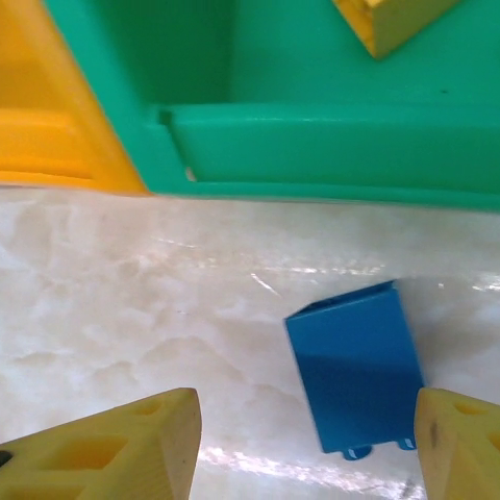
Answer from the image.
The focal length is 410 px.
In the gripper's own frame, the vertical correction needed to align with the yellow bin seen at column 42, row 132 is 2 in up.
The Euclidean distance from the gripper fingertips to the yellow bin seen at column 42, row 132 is 4 in.
